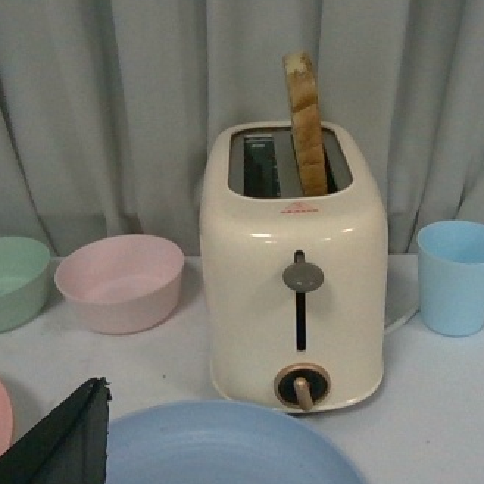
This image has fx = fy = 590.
**how wide would u say the cream toaster is
[millimetres]**
122 mm

